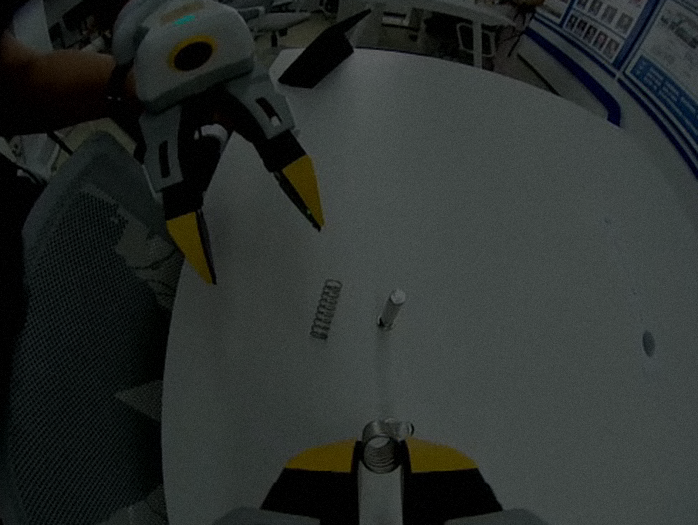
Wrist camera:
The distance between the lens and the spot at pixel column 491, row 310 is 10.5 in.
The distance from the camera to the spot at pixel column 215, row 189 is 13.1 in.
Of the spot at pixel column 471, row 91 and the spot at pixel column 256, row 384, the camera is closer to the spot at pixel column 256, row 384.
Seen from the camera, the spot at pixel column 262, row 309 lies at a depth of 10.3 in.
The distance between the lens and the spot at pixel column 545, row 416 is 8.4 in.
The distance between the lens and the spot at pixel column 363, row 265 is 11.3 in.
